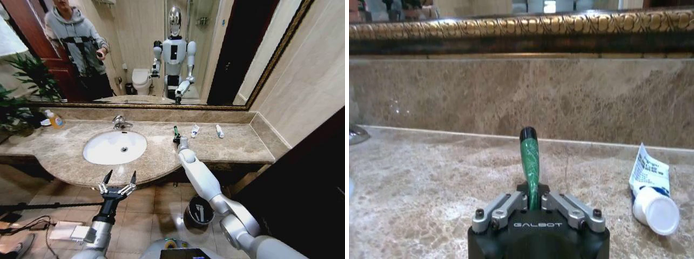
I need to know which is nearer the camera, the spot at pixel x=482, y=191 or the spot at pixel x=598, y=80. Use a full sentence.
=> Looking at the spot at pixel x=482, y=191 and the spot at pixel x=598, y=80, the camera sits closer to the spot at pixel x=482, y=191.
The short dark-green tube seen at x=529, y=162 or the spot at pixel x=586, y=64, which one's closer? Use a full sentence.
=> Measured from the camera, the closer of the spot at pixel x=586, y=64 and the short dark-green tube seen at x=529, y=162 is the short dark-green tube seen at x=529, y=162.
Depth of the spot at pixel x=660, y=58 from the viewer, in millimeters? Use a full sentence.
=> The spot at pixel x=660, y=58 is at a depth of 299 millimeters.
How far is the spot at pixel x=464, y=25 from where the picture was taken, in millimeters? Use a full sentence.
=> The depth at the spot at pixel x=464, y=25 is 328 millimeters.
